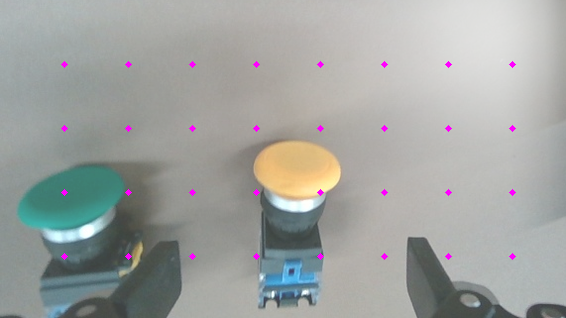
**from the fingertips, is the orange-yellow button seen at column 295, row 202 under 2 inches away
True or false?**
true

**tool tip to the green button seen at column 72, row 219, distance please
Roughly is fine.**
4 inches

